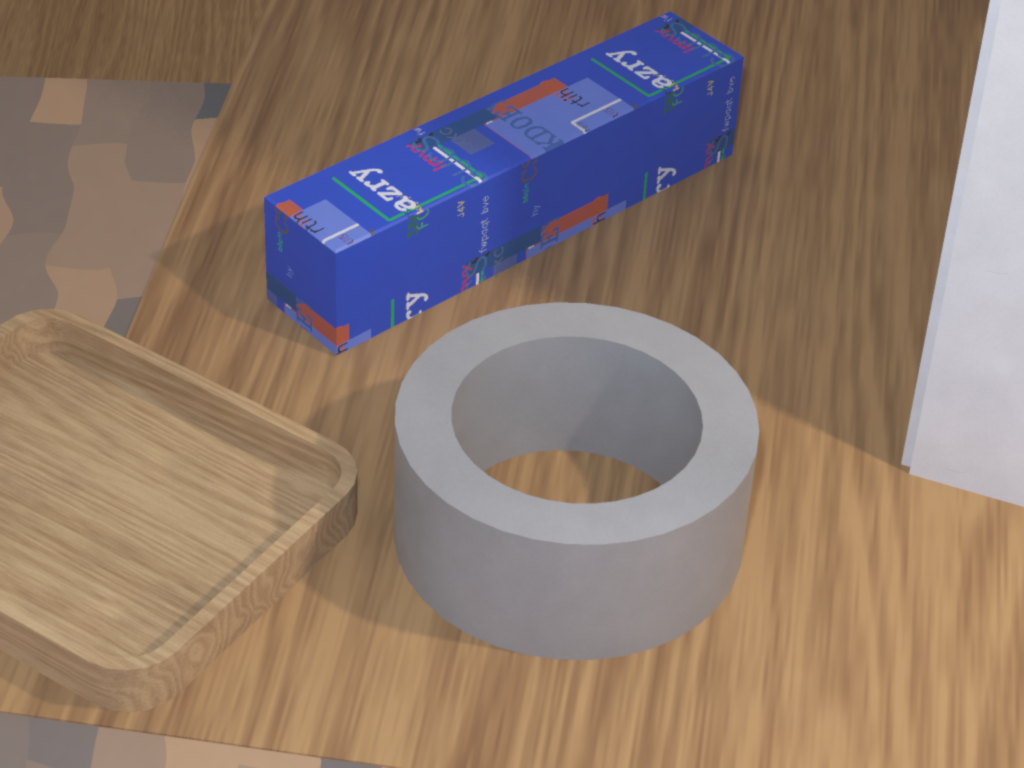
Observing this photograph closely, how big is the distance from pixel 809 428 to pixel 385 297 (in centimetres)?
14.9

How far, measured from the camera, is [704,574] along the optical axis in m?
0.74

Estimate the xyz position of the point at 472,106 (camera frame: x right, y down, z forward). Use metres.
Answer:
(-0.014, -0.098, 0.882)

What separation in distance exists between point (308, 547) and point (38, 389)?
0.12 metres

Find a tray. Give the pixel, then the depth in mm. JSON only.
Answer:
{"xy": [146, 511], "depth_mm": 781}

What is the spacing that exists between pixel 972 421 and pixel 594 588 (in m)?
0.14

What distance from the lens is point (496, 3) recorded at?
101.8 centimetres

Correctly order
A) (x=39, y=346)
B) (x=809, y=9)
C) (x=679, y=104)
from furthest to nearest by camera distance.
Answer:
(x=809, y=9)
(x=679, y=104)
(x=39, y=346)

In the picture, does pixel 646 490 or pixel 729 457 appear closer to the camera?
pixel 729 457

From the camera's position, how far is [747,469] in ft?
2.43

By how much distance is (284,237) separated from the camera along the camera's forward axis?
0.84 metres

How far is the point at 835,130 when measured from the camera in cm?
96.0

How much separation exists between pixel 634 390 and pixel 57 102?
0.29 meters

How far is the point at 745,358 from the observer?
0.85 m

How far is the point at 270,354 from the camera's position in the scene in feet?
2.77

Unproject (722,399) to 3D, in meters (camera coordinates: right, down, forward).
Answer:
(0.064, 0.005, 0.764)

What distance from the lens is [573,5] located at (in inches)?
40.14

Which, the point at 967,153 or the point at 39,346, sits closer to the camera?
the point at 967,153
